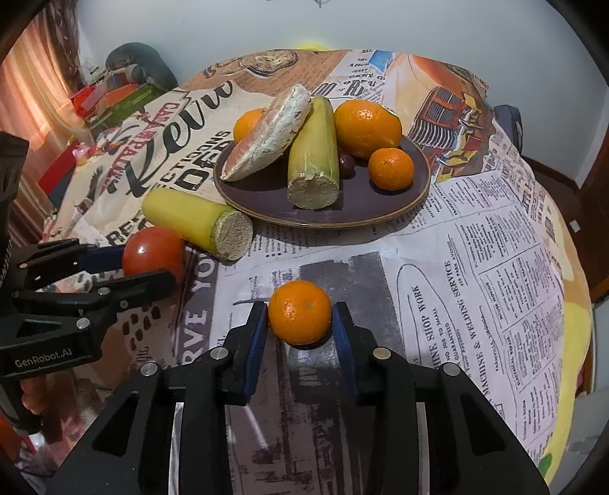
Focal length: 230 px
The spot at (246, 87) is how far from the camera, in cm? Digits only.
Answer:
34.6
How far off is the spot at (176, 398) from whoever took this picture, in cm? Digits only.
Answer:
6.2
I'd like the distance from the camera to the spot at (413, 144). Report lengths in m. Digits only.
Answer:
0.198
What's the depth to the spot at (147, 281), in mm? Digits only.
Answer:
113
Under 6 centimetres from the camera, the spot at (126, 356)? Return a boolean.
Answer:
false
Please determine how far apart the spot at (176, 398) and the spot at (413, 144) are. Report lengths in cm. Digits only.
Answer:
26.4
